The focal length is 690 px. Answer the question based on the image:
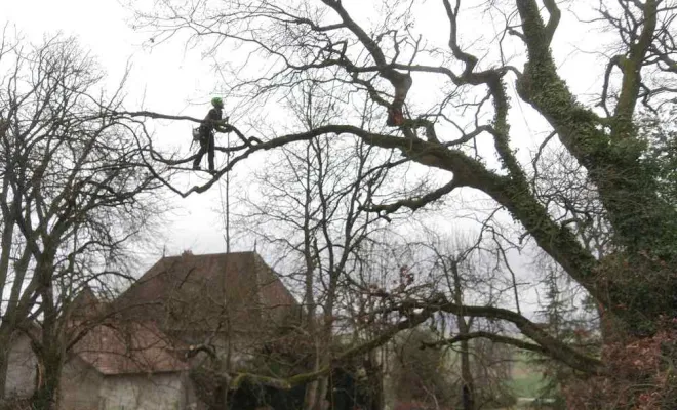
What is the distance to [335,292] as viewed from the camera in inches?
414

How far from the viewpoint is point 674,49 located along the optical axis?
39.8 feet

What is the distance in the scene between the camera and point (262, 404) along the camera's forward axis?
68.1 feet

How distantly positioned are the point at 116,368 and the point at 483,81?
57.5 ft

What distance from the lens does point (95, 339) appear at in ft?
59.0

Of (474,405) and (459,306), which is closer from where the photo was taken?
(459,306)

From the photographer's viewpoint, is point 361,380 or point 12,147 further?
point 361,380

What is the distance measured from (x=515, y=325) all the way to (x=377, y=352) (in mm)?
5478

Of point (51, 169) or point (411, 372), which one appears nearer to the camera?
point (51, 169)

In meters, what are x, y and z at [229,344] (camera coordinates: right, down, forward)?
(-2.18, 2.79, 13.80)

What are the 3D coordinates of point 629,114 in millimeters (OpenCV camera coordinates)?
(4524, -1412, 10773)

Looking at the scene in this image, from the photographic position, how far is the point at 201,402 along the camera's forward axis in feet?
81.5

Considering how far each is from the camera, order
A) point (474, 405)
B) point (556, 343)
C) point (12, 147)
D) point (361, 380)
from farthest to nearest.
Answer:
point (361, 380) → point (474, 405) → point (12, 147) → point (556, 343)

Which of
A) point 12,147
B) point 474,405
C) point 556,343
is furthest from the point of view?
point 474,405

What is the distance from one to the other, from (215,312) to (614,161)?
9509 mm

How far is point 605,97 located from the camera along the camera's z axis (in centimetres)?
1252

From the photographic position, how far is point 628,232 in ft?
30.9

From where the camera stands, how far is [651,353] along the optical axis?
6758 mm

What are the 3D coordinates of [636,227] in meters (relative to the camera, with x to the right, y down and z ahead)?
(4.04, 0.30, 9.38)

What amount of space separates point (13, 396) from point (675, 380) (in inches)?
597

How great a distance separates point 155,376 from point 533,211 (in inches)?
752

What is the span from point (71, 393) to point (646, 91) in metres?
23.1

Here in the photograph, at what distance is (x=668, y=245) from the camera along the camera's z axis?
29.5ft
